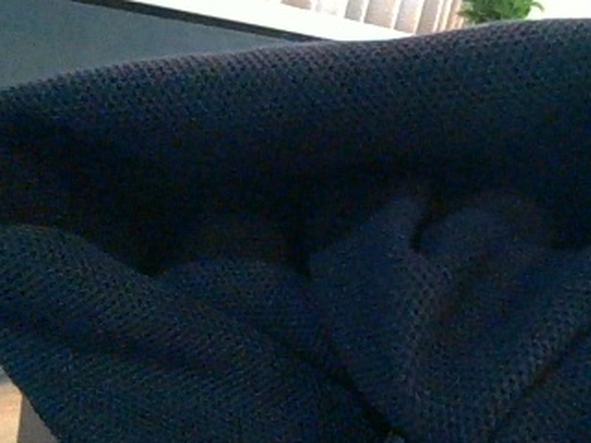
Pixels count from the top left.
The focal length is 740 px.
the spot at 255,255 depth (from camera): 0.092 m
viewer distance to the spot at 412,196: 0.083 m
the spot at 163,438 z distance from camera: 0.081 m
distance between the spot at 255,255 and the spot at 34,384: 0.028 m
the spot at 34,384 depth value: 0.083 m
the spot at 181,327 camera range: 0.084 m
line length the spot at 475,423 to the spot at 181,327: 0.035 m
